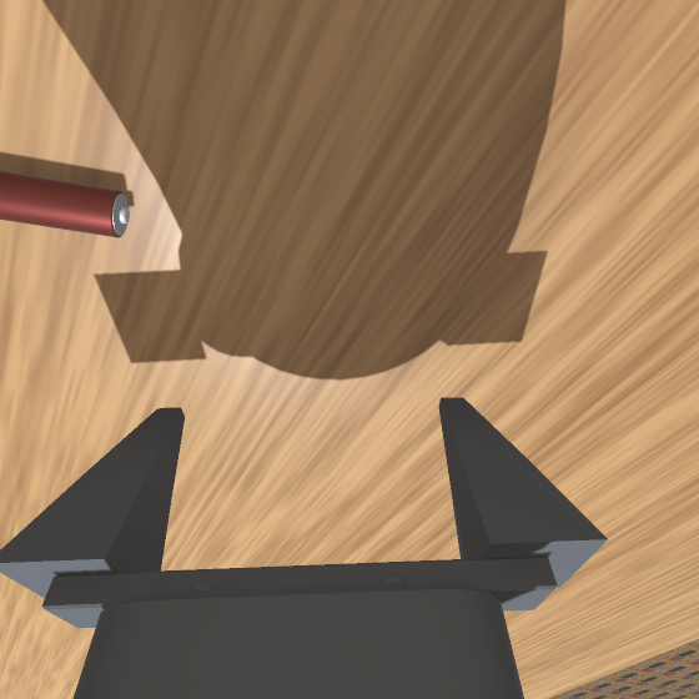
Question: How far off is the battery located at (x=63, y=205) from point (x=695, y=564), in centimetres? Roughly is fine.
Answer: About 32 centimetres apart.

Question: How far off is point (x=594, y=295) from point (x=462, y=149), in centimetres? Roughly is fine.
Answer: About 6 centimetres apart.

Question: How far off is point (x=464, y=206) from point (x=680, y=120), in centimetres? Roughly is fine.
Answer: About 5 centimetres apart.

